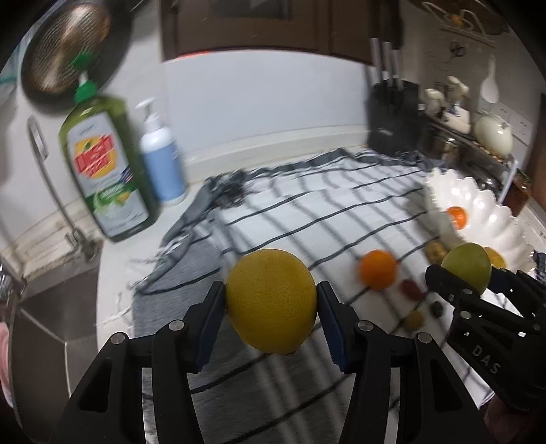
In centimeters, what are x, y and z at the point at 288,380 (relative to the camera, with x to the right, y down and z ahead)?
(1.5, 13.0, 15.1)

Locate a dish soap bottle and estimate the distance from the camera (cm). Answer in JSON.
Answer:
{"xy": [102, 171], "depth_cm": 20.2}

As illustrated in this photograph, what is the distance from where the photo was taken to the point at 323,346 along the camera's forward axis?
0.17 m

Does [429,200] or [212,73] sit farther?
[212,73]

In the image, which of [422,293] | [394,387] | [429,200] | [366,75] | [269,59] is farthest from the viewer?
[366,75]

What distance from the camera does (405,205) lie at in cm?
33.0

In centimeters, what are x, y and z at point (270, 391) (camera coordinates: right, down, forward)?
(0.0, 13.8, 14.3)

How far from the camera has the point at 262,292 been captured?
0.10 m

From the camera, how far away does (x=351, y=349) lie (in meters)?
0.06

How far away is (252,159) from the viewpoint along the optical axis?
0.42 meters

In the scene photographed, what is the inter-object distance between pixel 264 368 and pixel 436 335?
19.4 cm

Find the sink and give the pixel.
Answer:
[48, 313]

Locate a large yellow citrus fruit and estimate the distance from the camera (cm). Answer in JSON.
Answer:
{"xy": [272, 301], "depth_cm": 9.5}

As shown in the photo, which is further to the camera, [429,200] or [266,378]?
[429,200]

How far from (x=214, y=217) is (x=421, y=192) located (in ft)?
1.38

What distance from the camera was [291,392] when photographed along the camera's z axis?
0.468ft

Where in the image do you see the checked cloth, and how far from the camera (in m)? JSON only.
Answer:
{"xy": [307, 211], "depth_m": 0.316}

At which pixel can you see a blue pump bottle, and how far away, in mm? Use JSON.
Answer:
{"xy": [161, 163], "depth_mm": 280}

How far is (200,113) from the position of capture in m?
0.32

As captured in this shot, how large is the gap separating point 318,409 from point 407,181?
0.46 metres

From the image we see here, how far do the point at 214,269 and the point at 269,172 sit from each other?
0.740 feet

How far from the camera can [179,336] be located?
6.6 cm
